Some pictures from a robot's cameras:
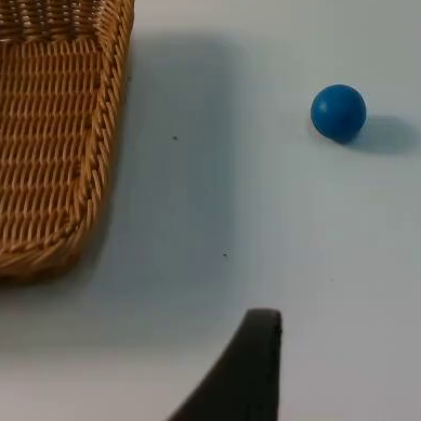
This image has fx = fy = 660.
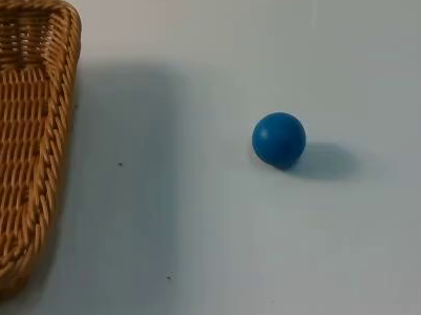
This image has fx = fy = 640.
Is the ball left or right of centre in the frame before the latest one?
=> right
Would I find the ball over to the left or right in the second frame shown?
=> right
